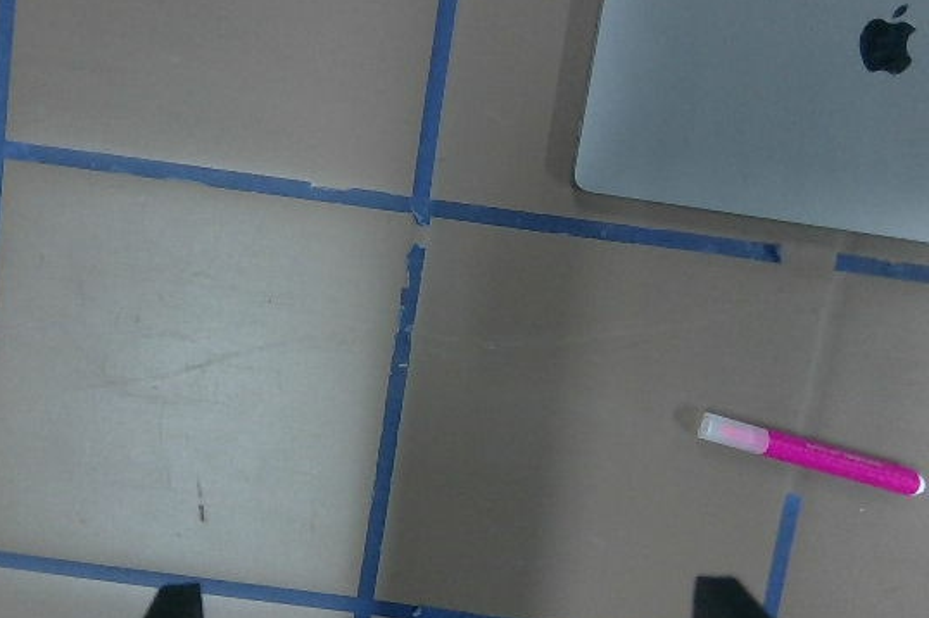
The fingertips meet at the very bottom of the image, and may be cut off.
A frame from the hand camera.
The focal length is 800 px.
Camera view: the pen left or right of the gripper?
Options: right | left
right

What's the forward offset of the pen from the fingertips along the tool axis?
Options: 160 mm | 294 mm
294 mm

